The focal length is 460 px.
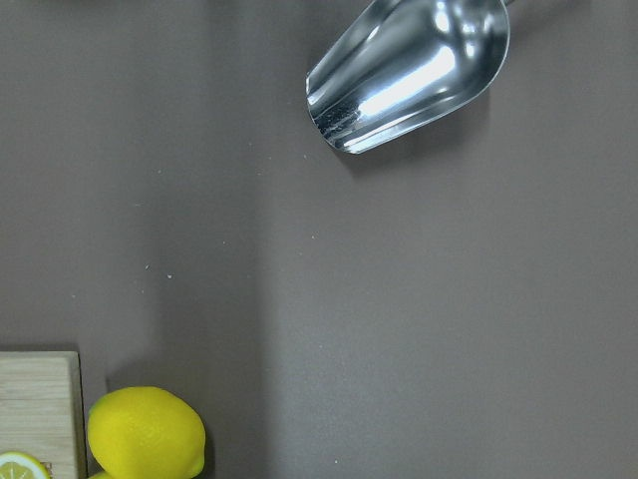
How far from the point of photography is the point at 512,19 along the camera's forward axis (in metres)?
0.35

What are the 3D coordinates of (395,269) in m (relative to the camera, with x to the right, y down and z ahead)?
(0.059, 0.025, 0.362)

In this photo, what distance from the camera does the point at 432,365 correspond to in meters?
0.36

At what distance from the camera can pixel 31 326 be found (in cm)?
37.4

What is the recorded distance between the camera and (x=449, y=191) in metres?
0.36

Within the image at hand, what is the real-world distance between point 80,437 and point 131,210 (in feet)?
0.62

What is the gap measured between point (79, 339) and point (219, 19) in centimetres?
27.8

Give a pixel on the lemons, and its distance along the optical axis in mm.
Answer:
[146, 433], 326 mm

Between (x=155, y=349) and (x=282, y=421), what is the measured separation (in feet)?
0.39

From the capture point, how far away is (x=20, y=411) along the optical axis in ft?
1.19

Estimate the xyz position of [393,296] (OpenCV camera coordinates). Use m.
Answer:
(0.057, 0.046, 0.363)

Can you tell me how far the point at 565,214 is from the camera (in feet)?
1.17

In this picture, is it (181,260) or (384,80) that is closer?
(384,80)

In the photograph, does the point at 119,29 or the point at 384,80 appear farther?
the point at 119,29

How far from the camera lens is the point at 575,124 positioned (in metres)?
0.35

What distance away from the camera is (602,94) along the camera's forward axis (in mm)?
349

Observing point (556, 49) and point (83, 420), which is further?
point (83, 420)

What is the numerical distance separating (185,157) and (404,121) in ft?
0.56
